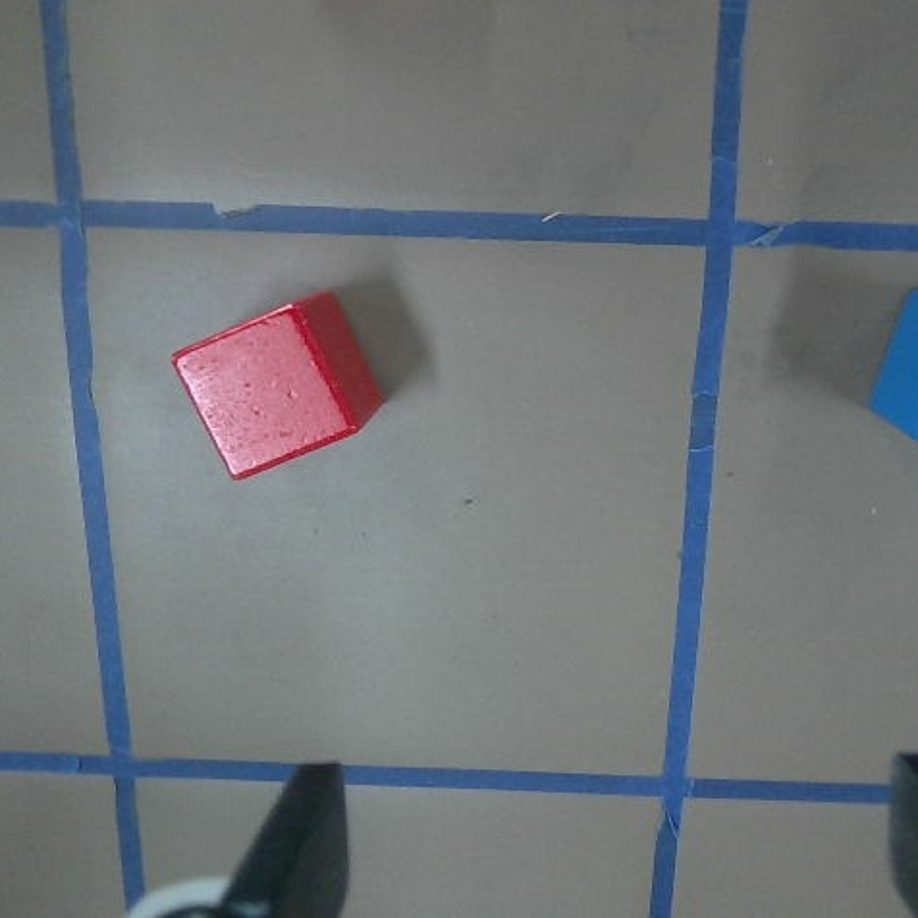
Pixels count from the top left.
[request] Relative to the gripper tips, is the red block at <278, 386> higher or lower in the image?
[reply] Higher.
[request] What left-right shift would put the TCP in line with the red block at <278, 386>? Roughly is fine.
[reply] 4 inches left.
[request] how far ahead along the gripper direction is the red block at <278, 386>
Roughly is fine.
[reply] 6 inches.
